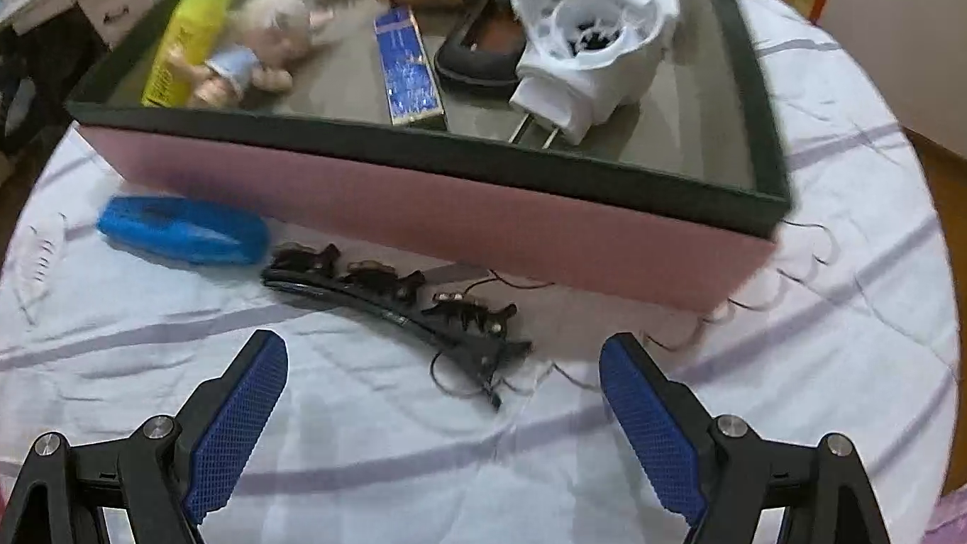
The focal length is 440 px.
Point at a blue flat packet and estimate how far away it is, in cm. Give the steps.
Pixel: (409, 68)
Opposite edges: (382, 77), (429, 66)
Span in pixels = √((429 − 382)² + (77 − 66)²) = 48 px
Actual span ≈ 1.9 cm
Distance from the camera = focal length × actual span / span in pixels = 440 × 1.9 / 48 = 17.4 cm
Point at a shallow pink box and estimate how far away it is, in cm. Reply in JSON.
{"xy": [448, 217], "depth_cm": 12.2}
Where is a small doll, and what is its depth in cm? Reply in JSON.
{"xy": [257, 47], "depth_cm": 18.3}
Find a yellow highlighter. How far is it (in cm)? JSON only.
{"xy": [189, 36], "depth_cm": 16.5}
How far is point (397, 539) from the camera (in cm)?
9.9
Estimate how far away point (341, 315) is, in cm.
13.9
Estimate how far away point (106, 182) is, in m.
0.192
